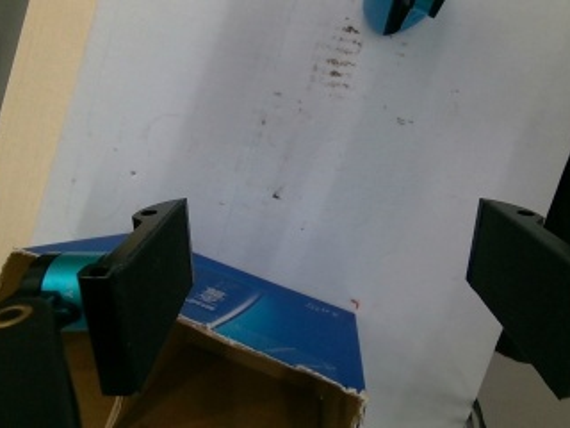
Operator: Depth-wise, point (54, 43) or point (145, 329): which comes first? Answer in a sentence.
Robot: The closer one is point (145, 329).
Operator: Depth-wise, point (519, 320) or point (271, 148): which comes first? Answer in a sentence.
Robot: The closer one is point (519, 320).
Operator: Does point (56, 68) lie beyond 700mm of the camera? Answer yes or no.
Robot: No
